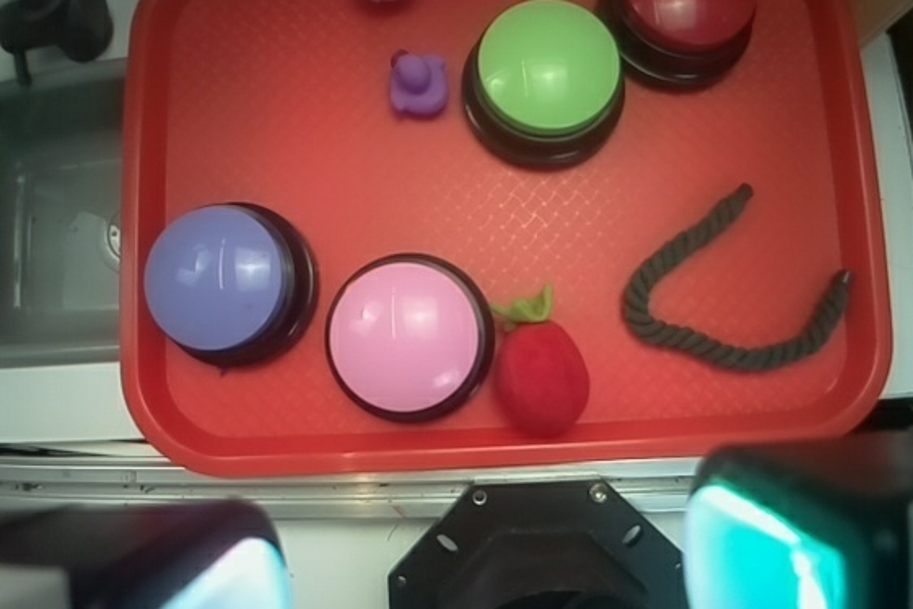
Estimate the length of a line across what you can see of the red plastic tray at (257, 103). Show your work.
True span: about 41.1 cm
Edge pixels: (124, 209), (879, 209)
Span in the image = 879 - 124 = 755 px
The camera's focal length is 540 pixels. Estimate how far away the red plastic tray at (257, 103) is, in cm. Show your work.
Distance = focal length * true span / span in the image = 540 * 41.1 / 755 = 29.4 cm
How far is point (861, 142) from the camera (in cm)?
28.0
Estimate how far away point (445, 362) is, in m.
0.26
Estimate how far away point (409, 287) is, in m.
0.26
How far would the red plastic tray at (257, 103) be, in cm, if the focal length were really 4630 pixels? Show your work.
Distance = focal length * true span / span in the image = 4630 * 41.1 / 755 = 252.0 cm
